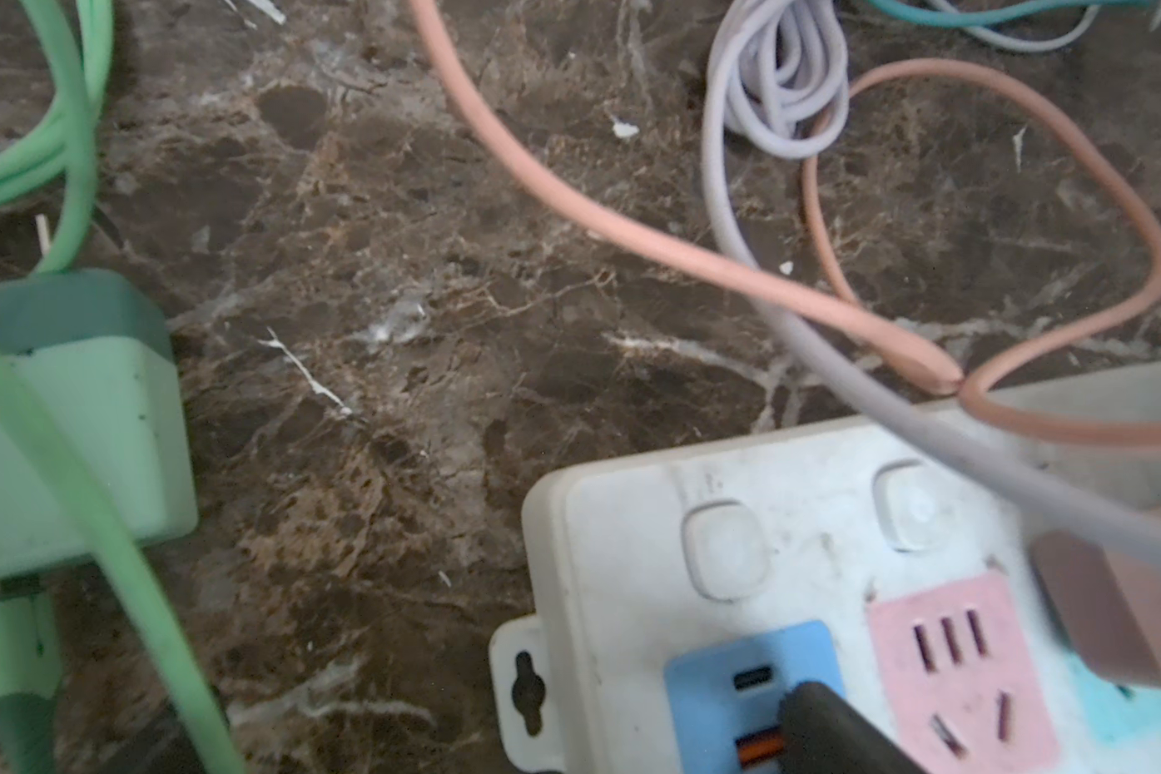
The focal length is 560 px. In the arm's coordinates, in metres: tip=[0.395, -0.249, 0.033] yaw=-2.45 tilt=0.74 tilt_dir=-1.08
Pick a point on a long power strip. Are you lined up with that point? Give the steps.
Long power strip: at (696, 553)
Where the gripper would land if it went straight down: (477, 690)
Error right in the picture ≈ 0.034 m
Error up in the picture ≈ 0.025 m
Picture right, in the arm's axes = (cos(yaw), sin(yaw)) = (cos(-2.45), sin(-2.45)) = (-0.770, -0.638)
Picture up, in the arm's axes = (-sin(yaw), cos(yaw)) = (0.638, -0.770)
Move = error right × picture right + error up × picture up = 0.034 × (-0.770, -0.638) + 0.025 × (0.638, -0.770) = (-0.010, -0.041) m
Goal = tip + move = (0.395, -0.249) + (-0.010, -0.041) = (0.385, -0.290) m
Length of the move = √((-0.010)² + (-0.041)²) = 0.042 m
Lined up (within 0.02 m)? 0.042 ≥ 0.02, so no
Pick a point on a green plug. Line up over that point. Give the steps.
Green plug: at (7, 626)
Where the gripper would land if it went straight down: (477, 690)
Error right in the picture ≈ -0.080 m
Error up in the picture ≈ 0.015 m
Picture right, in the arm's axes = (cos(yaw), sin(yaw)) = (cos(-2.45), sin(-2.45)) = (-0.770, -0.638)
Picture up, in the arm's axes = (-sin(yaw), cos(yaw)) = (0.638, -0.770)
Move = error right × picture right + error up × picture up = -0.080 × (-0.770, -0.638) + 0.015 × (0.638, -0.770) = (0.071, 0.039) m
Goal = tip + move = (0.395, -0.249) + (0.071, 0.039) = (0.466, -0.210) m
Length of the move = √(0.071² + 0.039²) = 0.081 m
Already lined up (within 0.02 m)? 0.081 ≥ 0.02, so no
